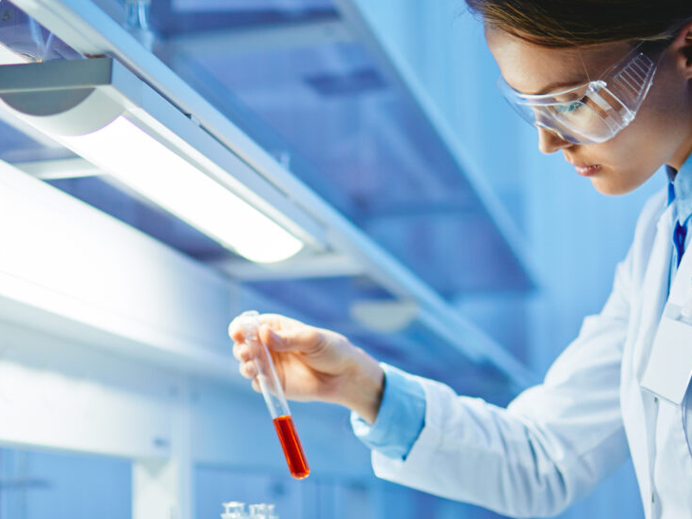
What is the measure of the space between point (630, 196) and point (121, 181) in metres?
3.48

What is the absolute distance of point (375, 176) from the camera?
2571 mm

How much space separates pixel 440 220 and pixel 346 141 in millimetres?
708

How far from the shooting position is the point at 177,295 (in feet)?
6.05

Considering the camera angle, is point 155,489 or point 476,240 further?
point 476,240

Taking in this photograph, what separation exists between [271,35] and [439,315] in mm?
922

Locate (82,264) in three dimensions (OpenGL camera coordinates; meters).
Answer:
(-0.38, -0.01, -1.51)

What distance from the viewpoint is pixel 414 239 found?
3066mm

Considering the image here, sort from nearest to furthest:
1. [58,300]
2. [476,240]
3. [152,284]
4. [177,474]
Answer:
[58,300] < [152,284] < [177,474] < [476,240]

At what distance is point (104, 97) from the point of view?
3.25 feet

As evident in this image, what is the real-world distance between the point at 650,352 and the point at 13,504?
2.29 m

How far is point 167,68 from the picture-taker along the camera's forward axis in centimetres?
107

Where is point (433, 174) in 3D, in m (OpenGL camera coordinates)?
(0.21, 0.20, -2.59)

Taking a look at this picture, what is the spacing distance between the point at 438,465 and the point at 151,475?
0.75m

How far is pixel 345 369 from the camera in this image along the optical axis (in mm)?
1500

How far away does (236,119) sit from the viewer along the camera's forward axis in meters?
1.89

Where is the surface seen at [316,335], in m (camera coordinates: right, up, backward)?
(-0.04, -0.10, -1.46)

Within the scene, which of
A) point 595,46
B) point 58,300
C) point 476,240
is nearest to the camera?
point 595,46

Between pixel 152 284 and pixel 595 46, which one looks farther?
pixel 152 284

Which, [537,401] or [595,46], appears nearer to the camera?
[595,46]

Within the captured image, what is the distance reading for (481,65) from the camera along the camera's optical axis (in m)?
4.70

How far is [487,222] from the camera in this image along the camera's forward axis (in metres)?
3.07

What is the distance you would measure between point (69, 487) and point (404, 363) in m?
1.30
